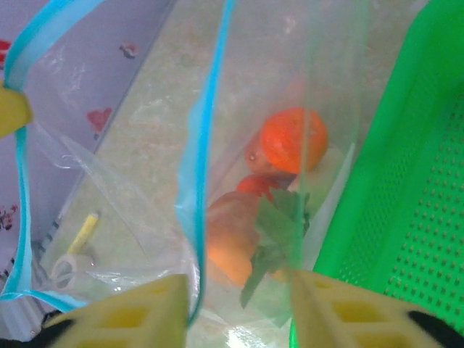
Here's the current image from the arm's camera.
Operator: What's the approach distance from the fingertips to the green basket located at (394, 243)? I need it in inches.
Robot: Approximately 5.9in.
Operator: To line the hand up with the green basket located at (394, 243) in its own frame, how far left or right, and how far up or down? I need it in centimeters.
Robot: Right: 15.4cm, then down: 10.3cm.
